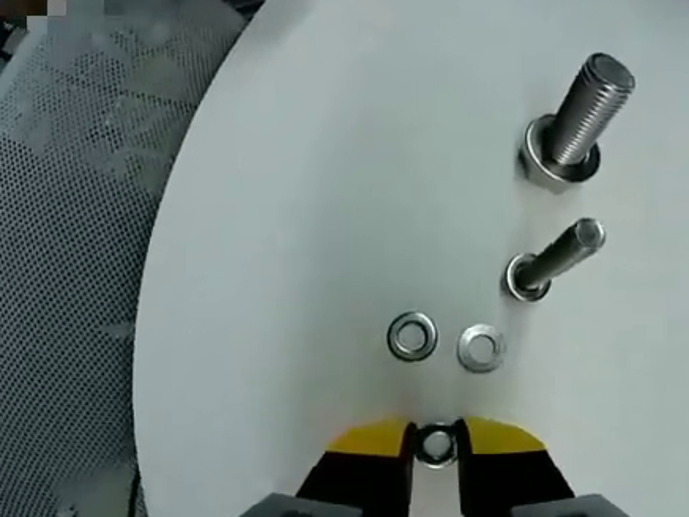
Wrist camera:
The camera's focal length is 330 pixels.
Query: Let me know the depth of point (160, 314). Report lengths in cm. Number only.
Result: 16.0
Query: Point (609, 479) and point (483, 54): which one is nearer to the camera?
Result: point (609, 479)
Query: how much farther is point (338, 249) compared to point (593, 240)
Report lengths in cm. Number only.
Result: 7.9
Query: Compute the depth of point (554, 377) in camera coordinates. Report lengths in cm. Number only.
Result: 10.9
Query: Distance from point (609, 479) to point (483, 54)? Report lengths in cm. Number only.
Result: 23.9
